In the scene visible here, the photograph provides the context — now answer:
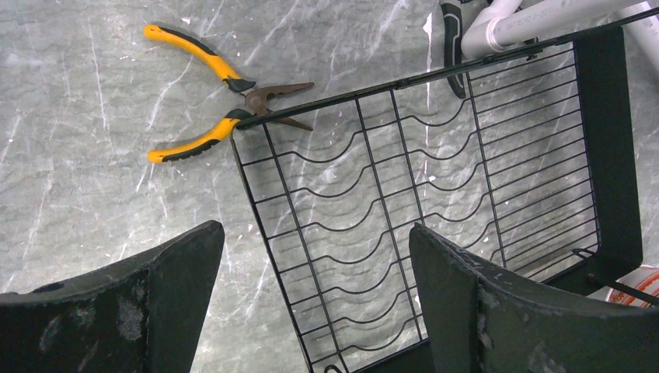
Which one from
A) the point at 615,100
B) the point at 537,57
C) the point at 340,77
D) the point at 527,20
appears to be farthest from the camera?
the point at 537,57

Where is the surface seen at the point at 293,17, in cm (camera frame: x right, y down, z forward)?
(-3.3, -16.2, 31.6)

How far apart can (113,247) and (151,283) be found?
256 millimetres

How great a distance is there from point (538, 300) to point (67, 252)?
1.149ft

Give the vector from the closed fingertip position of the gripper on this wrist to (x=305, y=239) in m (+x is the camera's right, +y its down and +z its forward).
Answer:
(-0.017, 0.035, 0.197)

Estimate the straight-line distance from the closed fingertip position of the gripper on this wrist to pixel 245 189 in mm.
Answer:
175

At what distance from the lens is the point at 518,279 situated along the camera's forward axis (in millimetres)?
87

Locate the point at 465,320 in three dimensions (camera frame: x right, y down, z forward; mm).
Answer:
(36, 35, 88)

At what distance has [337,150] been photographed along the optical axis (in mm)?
344

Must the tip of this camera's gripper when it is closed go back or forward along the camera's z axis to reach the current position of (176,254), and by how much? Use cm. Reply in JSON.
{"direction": "back", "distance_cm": 4.6}

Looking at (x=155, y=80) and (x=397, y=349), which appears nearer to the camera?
(x=155, y=80)

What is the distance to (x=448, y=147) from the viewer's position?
0.380m

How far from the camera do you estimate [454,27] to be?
0.353m

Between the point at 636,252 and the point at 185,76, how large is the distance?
1.760 feet

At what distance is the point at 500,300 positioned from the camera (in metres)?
0.071

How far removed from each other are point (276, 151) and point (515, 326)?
283 mm

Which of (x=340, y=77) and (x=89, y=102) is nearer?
(x=89, y=102)

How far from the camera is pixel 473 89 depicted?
14.89 inches

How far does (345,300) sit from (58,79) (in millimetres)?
333

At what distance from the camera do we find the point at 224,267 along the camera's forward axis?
0.328 meters

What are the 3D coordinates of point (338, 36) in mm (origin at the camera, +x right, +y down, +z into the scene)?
(10, -151, 330)

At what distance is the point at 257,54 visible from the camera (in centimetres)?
31.1

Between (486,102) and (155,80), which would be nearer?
(155,80)

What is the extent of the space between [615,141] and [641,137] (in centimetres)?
14.1

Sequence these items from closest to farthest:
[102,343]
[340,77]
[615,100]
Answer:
1. [102,343]
2. [340,77]
3. [615,100]

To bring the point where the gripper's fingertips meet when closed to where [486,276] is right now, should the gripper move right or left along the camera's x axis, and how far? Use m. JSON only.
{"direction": "right", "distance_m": 0.047}

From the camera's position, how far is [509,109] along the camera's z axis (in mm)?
395
